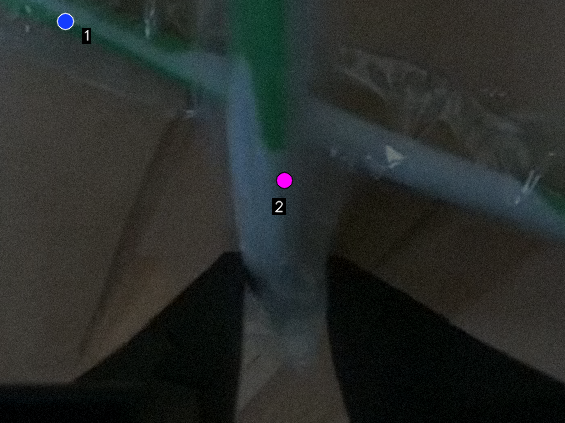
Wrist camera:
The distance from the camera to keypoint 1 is 2.9 inches.
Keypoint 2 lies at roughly 3.5 inches from the camera.
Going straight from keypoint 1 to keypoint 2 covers 1.7 inches.
